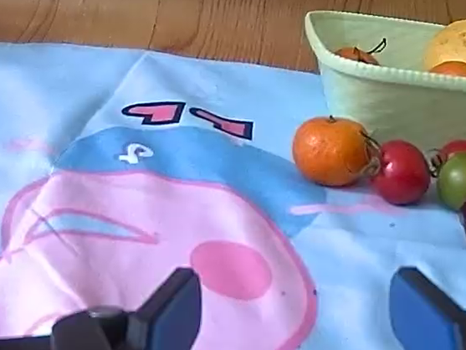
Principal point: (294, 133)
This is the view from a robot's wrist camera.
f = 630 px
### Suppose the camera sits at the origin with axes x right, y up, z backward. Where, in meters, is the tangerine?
(0.012, -0.006, -0.285)

